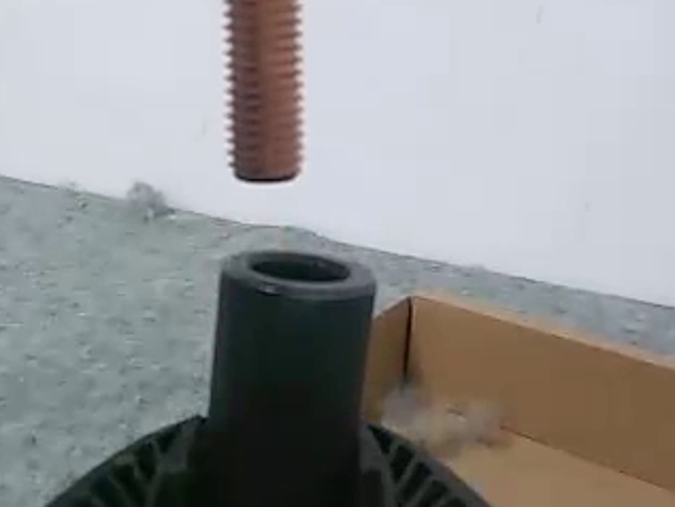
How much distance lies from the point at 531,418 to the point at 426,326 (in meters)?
0.048

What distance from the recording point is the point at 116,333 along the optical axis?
1.406ft

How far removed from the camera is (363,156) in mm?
528

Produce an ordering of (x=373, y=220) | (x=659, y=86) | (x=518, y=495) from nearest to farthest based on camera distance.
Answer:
(x=518, y=495)
(x=659, y=86)
(x=373, y=220)

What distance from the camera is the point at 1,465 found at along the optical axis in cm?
32.7

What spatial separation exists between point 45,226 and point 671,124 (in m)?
0.348

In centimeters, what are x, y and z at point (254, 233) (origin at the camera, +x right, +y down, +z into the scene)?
(-4.9, -1.2, 56.3)

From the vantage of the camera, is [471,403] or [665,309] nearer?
[471,403]

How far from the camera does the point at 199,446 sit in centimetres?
11.6

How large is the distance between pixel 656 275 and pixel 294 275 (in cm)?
38.2

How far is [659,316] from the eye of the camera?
0.451 m

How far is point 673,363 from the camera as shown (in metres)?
0.299

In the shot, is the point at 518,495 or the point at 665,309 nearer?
the point at 518,495

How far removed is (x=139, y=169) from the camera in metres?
0.611

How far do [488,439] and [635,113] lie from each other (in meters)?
0.194

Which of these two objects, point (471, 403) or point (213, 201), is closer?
point (471, 403)

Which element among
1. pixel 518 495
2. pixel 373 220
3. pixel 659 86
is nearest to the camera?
pixel 518 495

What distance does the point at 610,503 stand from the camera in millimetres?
302

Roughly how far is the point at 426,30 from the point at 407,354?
20.3 cm

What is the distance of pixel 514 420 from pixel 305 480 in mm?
237

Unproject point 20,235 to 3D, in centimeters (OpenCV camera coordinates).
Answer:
(-18.1, -1.0, 54.7)

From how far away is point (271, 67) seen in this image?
0.311 ft

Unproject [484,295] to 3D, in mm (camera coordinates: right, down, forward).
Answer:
(73, 21, 478)
